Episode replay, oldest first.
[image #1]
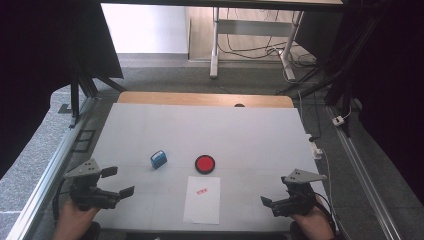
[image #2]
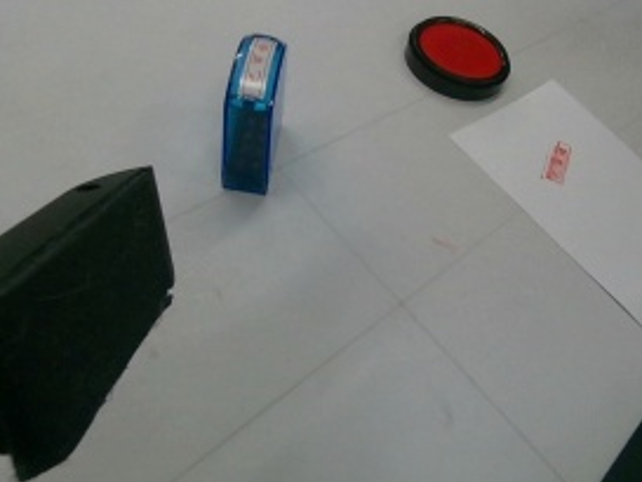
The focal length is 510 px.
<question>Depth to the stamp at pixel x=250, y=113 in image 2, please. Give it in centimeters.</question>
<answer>approximately 21.2 cm</answer>
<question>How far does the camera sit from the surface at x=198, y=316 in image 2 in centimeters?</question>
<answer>approximately 21.0 cm</answer>
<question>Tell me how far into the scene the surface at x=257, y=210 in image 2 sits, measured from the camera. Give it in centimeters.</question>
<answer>approximately 24.2 cm</answer>
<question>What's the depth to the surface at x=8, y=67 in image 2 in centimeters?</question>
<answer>approximately 26.9 cm</answer>
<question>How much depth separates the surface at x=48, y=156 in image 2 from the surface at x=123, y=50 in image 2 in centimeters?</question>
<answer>approximately 4.6 cm</answer>
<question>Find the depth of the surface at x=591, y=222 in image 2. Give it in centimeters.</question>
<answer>approximately 26.9 cm</answer>
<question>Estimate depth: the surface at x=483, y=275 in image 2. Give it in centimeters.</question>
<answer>approximately 23.9 cm</answer>
